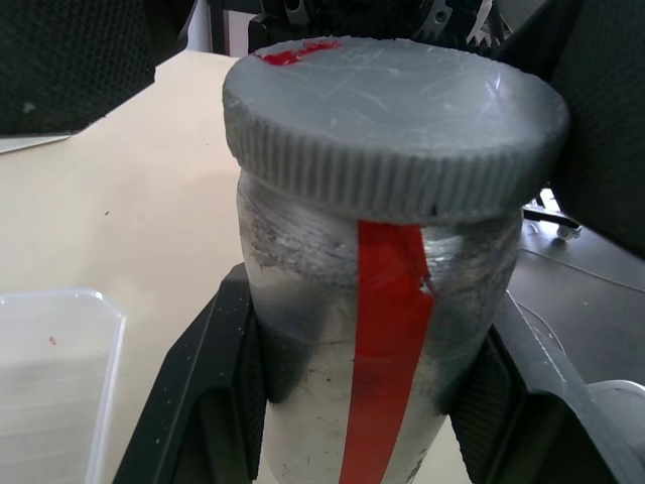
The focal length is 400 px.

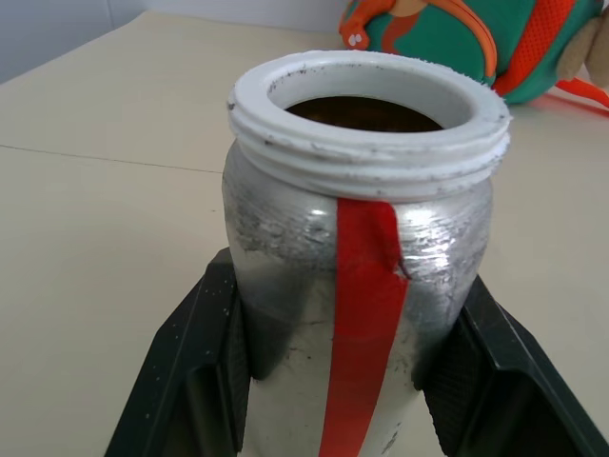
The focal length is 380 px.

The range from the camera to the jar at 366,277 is 2.1 in.
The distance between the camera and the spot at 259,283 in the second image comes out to 2.4 in.
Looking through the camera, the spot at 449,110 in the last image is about 2.5 in away.
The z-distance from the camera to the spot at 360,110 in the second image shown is 2.8 in.
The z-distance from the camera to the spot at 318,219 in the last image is 2.1 in.
